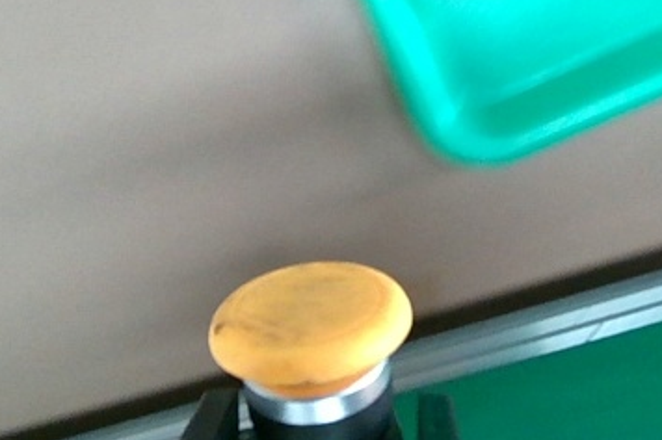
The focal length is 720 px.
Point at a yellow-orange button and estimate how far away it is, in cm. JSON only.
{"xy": [305, 329], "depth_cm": 13.4}
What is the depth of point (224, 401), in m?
0.151
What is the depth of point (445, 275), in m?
0.309
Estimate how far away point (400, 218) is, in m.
0.303
